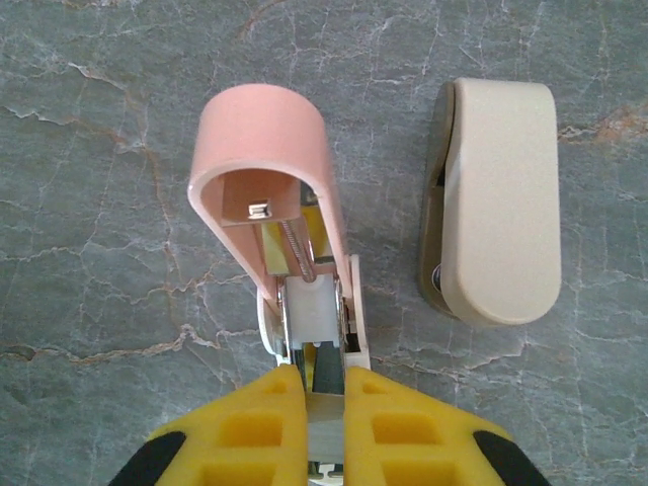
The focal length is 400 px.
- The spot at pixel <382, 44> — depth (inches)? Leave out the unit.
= 5.1
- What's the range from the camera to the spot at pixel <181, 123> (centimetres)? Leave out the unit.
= 13.4
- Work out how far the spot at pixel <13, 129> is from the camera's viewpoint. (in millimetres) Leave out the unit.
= 140
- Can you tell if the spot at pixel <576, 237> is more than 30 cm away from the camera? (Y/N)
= N
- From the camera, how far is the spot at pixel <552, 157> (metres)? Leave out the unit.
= 0.088
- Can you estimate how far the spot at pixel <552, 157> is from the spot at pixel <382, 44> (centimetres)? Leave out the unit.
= 7.0
